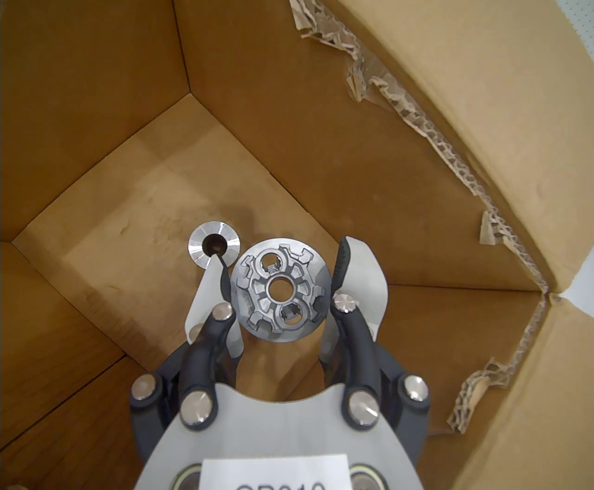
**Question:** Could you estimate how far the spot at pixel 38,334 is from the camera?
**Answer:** 14.1 centimeters

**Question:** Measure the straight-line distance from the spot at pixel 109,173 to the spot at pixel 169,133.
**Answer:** 6.6 centimeters

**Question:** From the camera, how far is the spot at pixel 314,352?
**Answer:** 23.0 centimeters

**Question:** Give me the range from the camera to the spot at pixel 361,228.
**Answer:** 19.5 centimeters

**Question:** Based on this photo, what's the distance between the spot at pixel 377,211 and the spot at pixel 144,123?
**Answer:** 22.4 centimeters

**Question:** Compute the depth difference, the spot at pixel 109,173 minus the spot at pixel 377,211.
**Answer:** 3.9 centimeters

